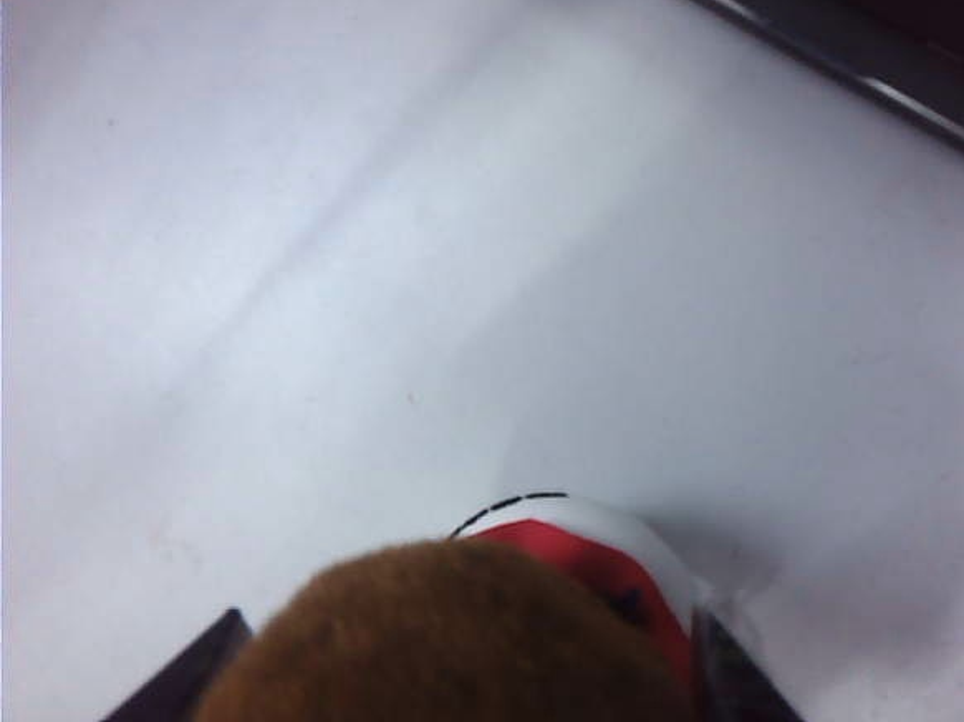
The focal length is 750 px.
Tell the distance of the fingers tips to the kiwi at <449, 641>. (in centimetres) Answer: 2.3 centimetres
